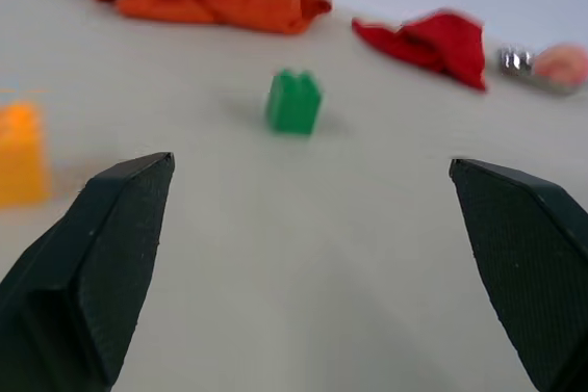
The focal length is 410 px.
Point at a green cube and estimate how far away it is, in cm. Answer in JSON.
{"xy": [296, 96], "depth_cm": 29.3}
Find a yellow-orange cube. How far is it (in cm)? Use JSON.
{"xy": [1, 139], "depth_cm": 17.8}
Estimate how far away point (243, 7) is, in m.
0.483
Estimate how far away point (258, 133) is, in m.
0.310
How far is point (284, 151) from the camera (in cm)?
29.8
